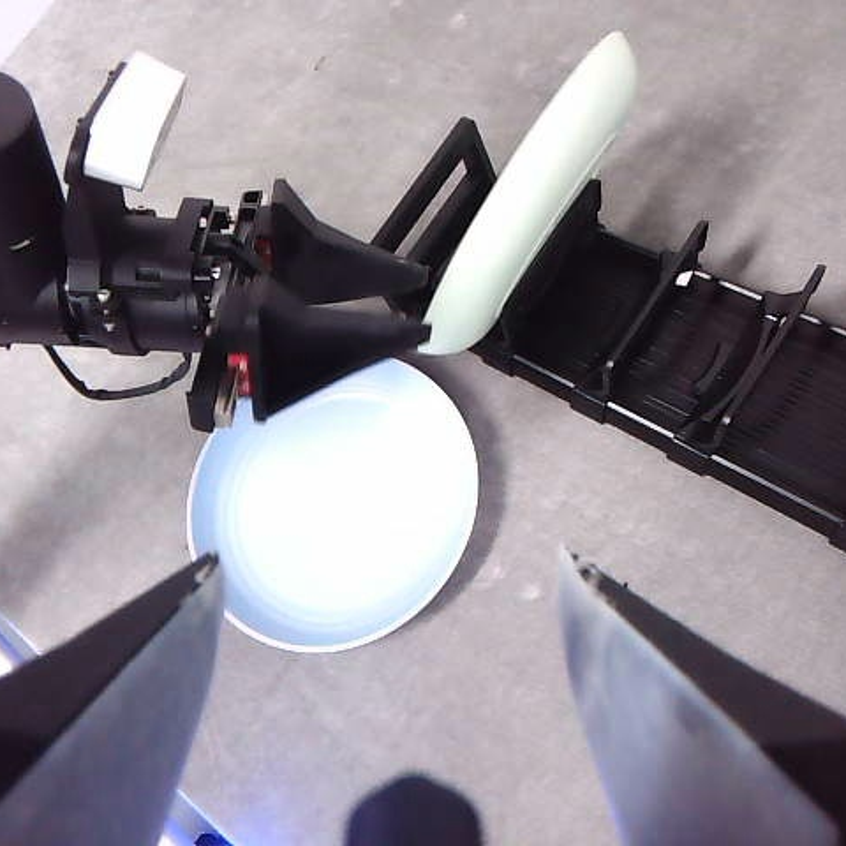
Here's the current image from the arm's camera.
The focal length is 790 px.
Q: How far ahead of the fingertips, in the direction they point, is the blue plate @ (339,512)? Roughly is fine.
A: Approx. 14 inches.
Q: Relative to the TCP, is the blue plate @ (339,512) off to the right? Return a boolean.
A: False
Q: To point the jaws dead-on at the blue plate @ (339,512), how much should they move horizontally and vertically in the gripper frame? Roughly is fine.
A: 2 inches to the left, then 7 inches down.
